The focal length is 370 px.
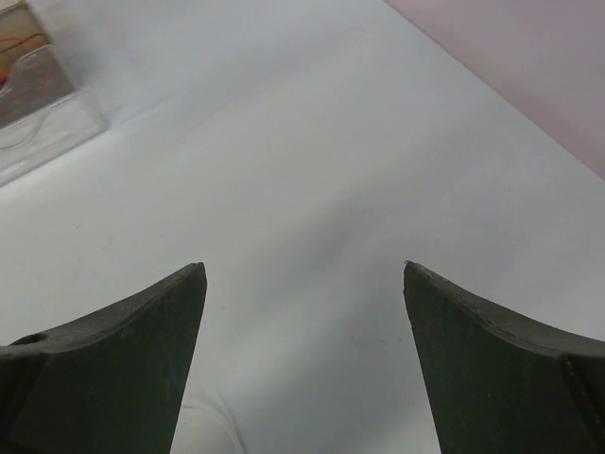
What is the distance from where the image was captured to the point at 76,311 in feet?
1.130

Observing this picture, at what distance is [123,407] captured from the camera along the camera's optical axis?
8.4cm

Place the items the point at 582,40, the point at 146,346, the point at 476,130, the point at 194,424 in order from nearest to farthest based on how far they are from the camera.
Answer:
the point at 146,346 < the point at 194,424 < the point at 582,40 < the point at 476,130

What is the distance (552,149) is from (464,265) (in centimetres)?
17.4

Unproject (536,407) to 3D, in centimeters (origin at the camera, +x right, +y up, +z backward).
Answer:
(4.1, -3.1, -6.4)

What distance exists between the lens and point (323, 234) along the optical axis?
36.8 cm

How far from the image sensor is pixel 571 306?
333mm

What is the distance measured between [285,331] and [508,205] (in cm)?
25.6

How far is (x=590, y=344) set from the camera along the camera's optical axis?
0.070 meters

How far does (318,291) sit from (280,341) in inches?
2.23

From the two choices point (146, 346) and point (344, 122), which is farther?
point (344, 122)

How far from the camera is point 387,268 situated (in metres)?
0.353

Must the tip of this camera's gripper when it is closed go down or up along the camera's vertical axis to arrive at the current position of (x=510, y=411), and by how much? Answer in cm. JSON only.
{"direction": "down", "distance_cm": 1.9}

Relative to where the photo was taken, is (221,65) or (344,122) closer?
(344,122)

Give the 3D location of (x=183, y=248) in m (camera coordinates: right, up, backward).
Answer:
(-0.122, -0.019, -0.366)

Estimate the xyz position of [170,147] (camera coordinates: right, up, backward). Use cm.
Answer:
(-15.3, 9.2, -41.3)

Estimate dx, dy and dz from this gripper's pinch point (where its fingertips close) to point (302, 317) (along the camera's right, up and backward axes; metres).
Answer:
(-0.002, -0.063, -0.187)

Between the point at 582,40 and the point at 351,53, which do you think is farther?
the point at 351,53

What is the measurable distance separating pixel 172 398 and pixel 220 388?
0.221 meters

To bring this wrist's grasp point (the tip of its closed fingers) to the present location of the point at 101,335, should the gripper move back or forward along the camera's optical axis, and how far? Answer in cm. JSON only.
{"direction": "back", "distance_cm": 7.1}

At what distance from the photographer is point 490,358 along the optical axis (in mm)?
80

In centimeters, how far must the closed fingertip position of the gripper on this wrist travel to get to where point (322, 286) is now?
20.2

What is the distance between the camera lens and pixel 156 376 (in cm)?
10.2

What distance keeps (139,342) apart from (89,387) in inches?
0.81

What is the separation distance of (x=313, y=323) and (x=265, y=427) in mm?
93

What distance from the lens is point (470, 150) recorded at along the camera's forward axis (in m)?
0.400

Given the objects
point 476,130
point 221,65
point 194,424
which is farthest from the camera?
point 221,65
